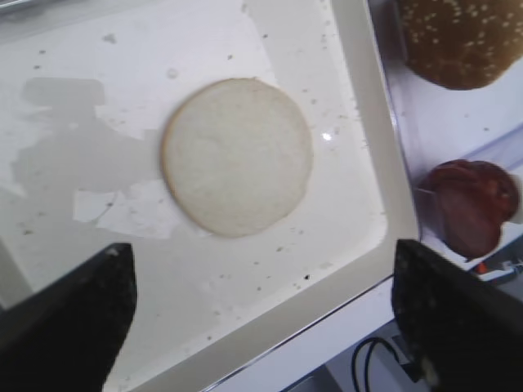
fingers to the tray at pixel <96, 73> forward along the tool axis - 4.5 inches.
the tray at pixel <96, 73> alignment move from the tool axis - 3.4 inches to the left; 1.7 inches up.
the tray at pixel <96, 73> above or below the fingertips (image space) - Above.
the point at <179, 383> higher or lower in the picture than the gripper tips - Lower.
